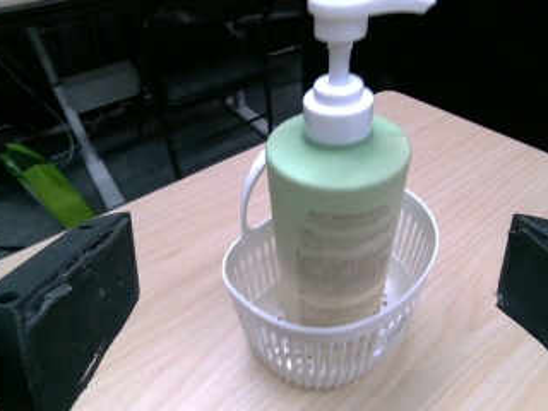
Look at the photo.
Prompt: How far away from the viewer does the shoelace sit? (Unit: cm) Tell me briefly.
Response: There isn't a shoelace in this view.

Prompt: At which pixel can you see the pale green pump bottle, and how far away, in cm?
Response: (339, 214), 19cm

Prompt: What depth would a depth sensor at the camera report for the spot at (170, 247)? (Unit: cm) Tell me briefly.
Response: It's about 41cm away.

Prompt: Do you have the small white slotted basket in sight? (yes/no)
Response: Yes.

